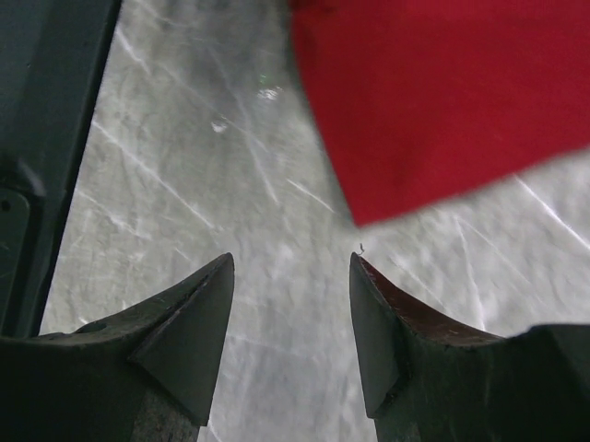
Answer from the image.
Relative to my fingertips, how far to the side is the red cloth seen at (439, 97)?
A: left: 75 millimetres
B: right: 75 millimetres
-> B
Camera-to-red cloth range?
A: 405 millimetres
B: 186 millimetres
C: 882 millimetres
-> B
